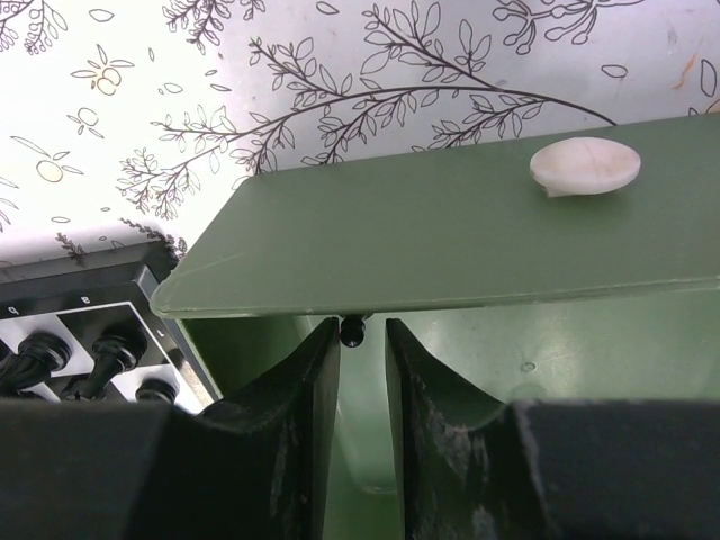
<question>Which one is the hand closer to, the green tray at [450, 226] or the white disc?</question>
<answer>the green tray</answer>
